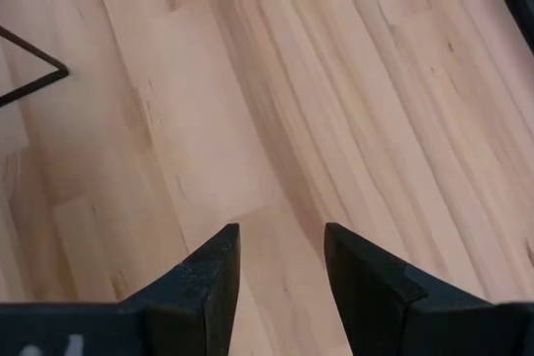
Tell me whether the jaws would still fall short of the thin black bent bracket at (50, 78) once pushed 700 mm along their axis. (yes/no)
=> no
gripper has to go right for the thin black bent bracket at (50, 78)? (yes/no)
=> no
How much up or down, in end-effector terms, separates the jaws' aim from the thin black bent bracket at (50, 78)?
=> 37 mm up
